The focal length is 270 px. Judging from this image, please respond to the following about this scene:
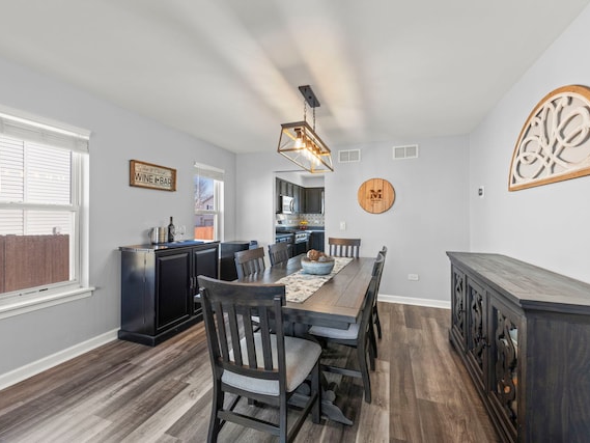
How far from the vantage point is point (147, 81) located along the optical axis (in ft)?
7.95

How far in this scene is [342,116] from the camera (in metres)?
3.11

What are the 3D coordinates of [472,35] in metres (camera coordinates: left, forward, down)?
(-1.13, 1.71, -1.19)

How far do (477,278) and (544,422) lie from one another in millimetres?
871

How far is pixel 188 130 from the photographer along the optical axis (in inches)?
147

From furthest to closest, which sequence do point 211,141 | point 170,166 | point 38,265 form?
point 211,141 > point 170,166 > point 38,265

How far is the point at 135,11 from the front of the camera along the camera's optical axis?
1.60 meters

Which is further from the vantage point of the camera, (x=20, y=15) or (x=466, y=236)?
(x=466, y=236)

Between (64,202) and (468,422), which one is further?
(64,202)

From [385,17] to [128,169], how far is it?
286cm

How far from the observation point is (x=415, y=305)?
3934 mm

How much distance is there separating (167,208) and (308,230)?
3.89m

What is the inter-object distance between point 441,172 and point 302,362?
343cm

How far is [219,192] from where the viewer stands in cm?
475

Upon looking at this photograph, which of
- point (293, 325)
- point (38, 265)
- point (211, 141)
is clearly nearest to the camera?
point (293, 325)

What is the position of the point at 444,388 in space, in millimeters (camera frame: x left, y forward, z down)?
(-1118, 2006, 1246)

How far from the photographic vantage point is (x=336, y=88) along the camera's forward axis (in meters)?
2.43

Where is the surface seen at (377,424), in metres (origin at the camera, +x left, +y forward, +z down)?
(-0.52, 1.68, 1.26)

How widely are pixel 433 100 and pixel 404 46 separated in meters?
1.04

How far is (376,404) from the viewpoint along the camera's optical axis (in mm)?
1868

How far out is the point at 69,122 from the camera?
2.56 metres

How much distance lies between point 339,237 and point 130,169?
2.95 meters
